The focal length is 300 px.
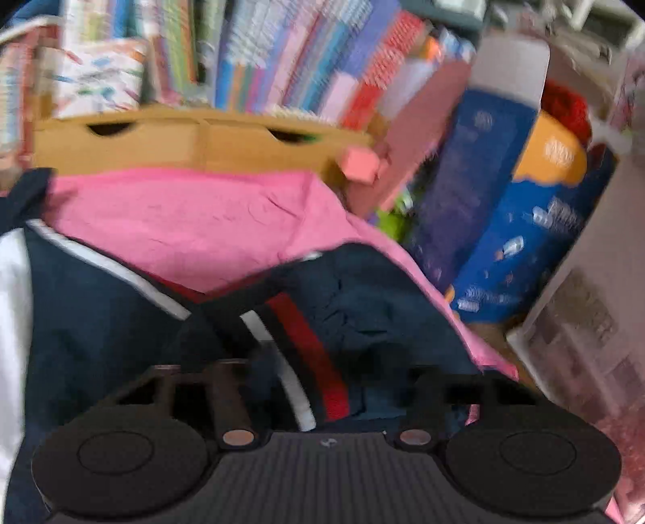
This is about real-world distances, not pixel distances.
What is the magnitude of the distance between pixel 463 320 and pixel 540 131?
0.17m

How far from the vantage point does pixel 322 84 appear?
13.88 inches

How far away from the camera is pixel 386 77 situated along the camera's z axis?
35.6 centimetres

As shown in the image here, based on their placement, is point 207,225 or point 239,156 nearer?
point 207,225

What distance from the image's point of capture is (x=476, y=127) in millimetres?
204

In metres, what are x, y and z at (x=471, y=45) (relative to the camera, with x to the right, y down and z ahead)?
(0.205, -0.330, 0.297)

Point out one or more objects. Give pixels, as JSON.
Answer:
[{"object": "rumpled sleeve", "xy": [363, 306]}]

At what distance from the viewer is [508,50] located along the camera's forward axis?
165 mm

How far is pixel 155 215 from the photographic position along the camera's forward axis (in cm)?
25.3

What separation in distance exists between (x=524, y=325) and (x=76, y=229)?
0.43 meters

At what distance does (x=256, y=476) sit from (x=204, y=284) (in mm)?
179

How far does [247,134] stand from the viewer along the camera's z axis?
325 millimetres

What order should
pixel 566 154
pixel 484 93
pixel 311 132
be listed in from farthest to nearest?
pixel 311 132, pixel 484 93, pixel 566 154

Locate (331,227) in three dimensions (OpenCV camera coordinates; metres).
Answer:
(0.004, -0.047, 0.281)

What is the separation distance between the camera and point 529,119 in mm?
149

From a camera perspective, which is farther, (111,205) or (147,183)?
(147,183)

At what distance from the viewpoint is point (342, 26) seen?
0.982 feet

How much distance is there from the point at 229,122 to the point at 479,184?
0.923 feet
